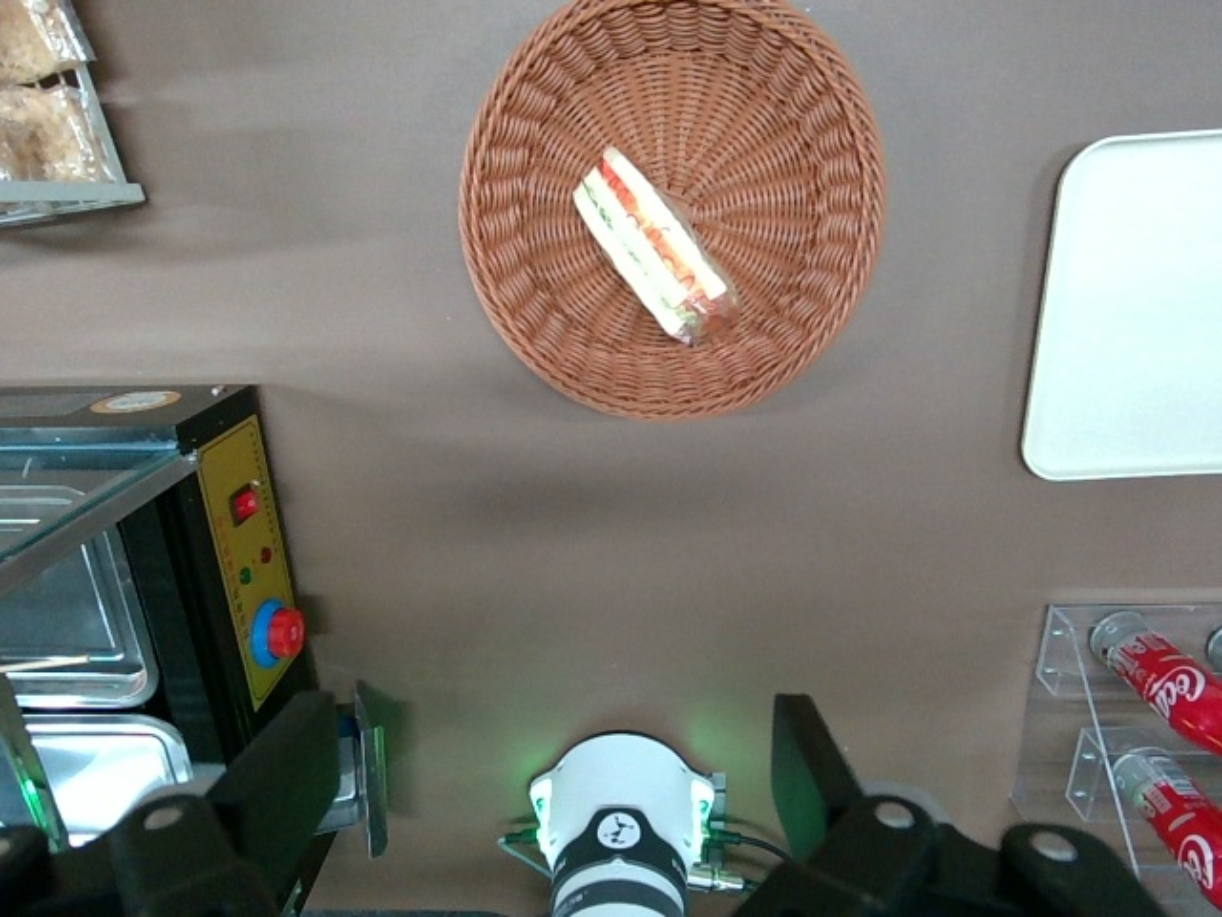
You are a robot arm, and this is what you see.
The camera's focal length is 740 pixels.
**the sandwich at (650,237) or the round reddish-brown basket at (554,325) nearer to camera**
The sandwich.

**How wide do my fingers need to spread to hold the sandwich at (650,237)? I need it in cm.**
5.3 cm.

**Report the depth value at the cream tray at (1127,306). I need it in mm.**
574 mm.

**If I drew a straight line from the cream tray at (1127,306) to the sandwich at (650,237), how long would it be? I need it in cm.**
38.8 cm.

